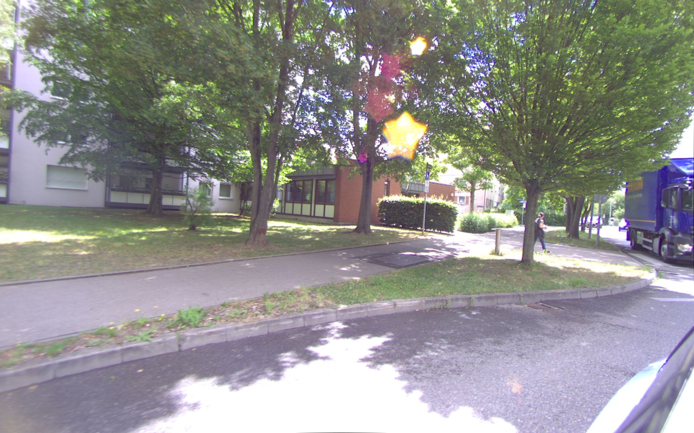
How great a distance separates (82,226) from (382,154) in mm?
12022

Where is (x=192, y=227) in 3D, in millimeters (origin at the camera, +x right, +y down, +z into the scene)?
(-5706, 571, 13707)

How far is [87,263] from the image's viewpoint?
6568 mm

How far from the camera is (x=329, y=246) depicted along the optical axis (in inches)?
438

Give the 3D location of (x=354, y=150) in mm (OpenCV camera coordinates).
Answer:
(320, -1579, 9463)

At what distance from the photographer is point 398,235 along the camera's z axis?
1539 cm

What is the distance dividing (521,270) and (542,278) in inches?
32.8

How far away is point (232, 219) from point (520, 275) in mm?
15383

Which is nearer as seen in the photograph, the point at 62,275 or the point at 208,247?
the point at 62,275

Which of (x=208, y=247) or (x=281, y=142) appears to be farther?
(x=208, y=247)

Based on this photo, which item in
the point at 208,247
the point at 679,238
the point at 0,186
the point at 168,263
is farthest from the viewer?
the point at 0,186

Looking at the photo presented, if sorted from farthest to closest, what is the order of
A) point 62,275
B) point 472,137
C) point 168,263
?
point 472,137 → point 168,263 → point 62,275

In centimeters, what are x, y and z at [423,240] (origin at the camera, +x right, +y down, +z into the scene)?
(320, 106, 1423)

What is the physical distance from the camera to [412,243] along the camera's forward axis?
12.9 m

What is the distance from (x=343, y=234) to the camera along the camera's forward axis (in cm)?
1486

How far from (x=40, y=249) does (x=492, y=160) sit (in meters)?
10.6

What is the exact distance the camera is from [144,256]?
7.56 meters

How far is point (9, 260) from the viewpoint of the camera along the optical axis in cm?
653

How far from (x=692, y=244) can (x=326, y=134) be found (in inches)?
548

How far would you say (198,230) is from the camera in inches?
524

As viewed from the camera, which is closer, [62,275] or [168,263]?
[62,275]

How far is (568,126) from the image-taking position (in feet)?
28.1

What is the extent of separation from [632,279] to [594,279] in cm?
102
